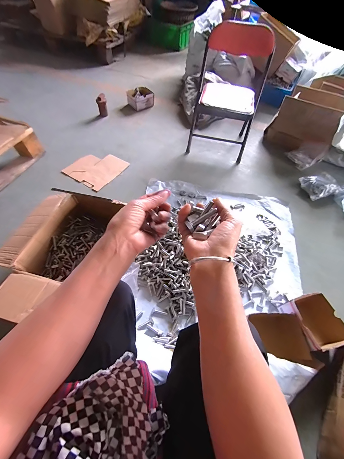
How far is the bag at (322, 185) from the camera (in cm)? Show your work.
Endpoints: (303, 190), (335, 180)
Real size ≈ 17.3 cm
Apparent size = √((335 − 303)² + (190 − 180)²) = 34 px
Focal length ≈ 200 px
Depth = focal length × real size ÷ apparent size = 200 × 17.3 ÷ 34 = 101.8 cm
